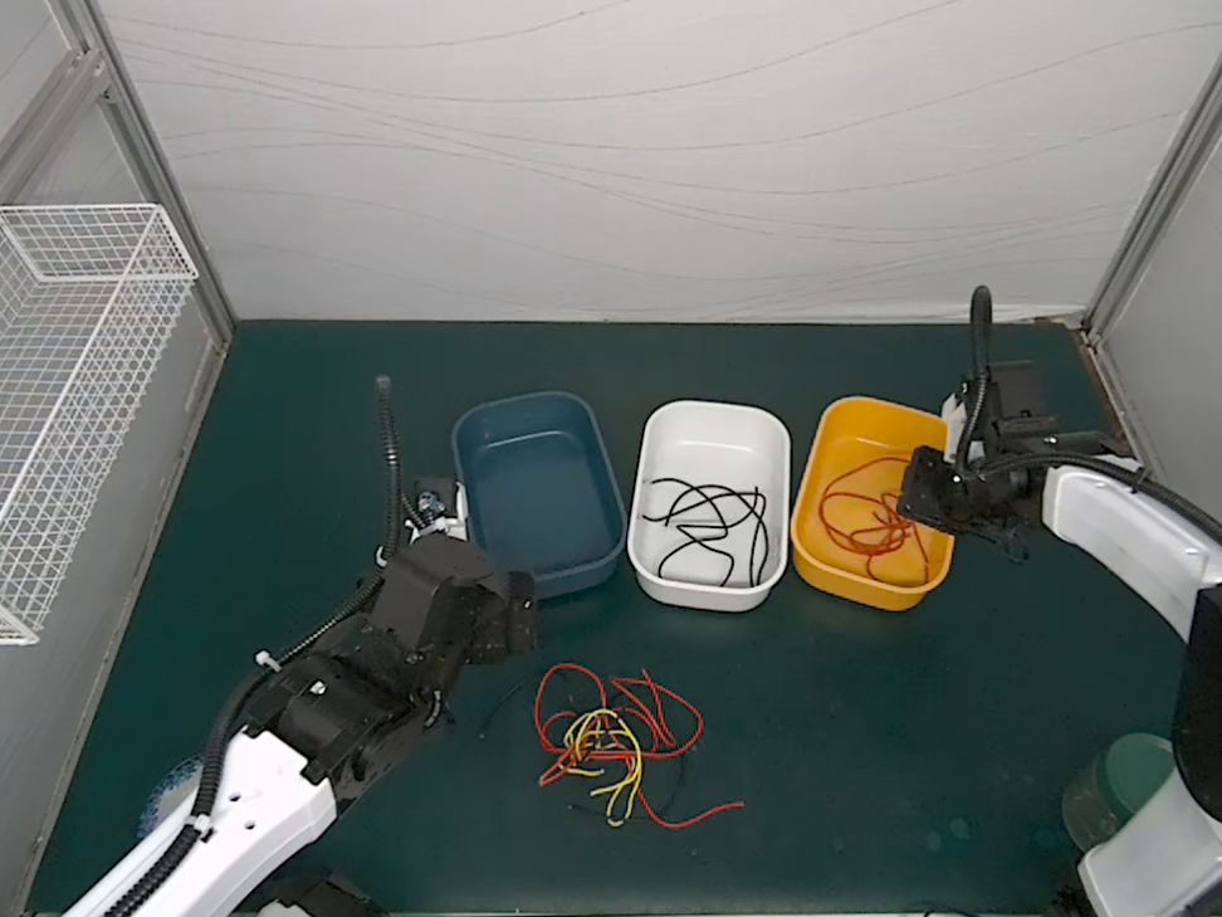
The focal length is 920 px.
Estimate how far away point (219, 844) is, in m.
0.475
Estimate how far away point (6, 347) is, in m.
0.767
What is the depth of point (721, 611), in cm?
96.8
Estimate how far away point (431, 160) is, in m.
1.073
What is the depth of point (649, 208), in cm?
112.8
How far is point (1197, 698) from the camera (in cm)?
50.6
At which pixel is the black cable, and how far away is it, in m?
(704, 515), 1.042 m
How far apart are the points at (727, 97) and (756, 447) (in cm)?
39.2
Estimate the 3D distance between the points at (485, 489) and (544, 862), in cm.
40.3
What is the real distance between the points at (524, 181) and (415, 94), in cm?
15.8
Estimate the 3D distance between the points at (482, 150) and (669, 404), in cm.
36.7
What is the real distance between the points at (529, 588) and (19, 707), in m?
0.513
